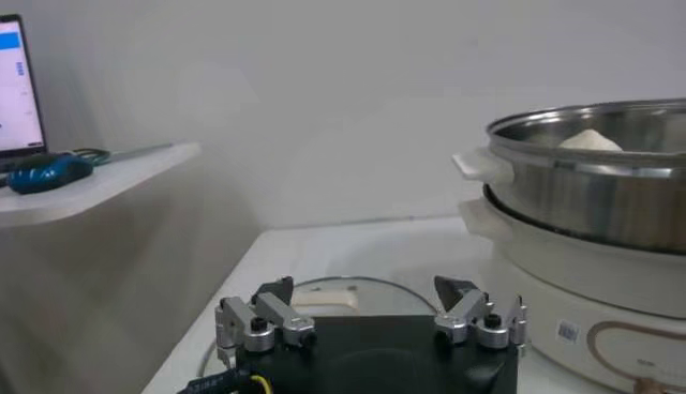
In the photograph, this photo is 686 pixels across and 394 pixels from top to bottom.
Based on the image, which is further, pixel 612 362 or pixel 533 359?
pixel 533 359

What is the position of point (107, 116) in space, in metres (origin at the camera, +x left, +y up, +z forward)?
(0.485, 0.179, 0.722)

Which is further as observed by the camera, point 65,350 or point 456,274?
point 65,350

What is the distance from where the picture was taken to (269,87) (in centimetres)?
67.5

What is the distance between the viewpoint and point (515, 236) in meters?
0.34

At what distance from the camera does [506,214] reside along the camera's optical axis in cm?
34.0

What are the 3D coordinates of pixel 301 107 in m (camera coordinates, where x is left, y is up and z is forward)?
(0.080, 0.184, 0.682)

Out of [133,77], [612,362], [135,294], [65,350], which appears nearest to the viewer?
[612,362]

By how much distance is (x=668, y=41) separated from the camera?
1.930 feet

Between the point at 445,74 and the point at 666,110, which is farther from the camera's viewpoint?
the point at 445,74

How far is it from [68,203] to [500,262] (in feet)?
1.48

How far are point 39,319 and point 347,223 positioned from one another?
2.855ft

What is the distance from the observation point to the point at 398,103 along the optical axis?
0.66m

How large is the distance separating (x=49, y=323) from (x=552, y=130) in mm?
1219

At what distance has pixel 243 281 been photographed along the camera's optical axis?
22.87 inches

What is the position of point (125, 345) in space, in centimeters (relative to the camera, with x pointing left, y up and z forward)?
(57.5, -37.7, 92.7)

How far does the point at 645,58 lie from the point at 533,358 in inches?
22.61

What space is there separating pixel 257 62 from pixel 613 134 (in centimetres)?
57.7

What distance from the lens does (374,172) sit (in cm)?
71.3

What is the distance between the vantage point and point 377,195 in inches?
28.66

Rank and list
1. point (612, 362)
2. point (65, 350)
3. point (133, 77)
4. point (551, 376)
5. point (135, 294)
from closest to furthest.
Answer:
point (612, 362) → point (551, 376) → point (133, 77) → point (135, 294) → point (65, 350)

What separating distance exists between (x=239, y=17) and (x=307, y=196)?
0.36 meters

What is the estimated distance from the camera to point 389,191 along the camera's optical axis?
2.372 feet
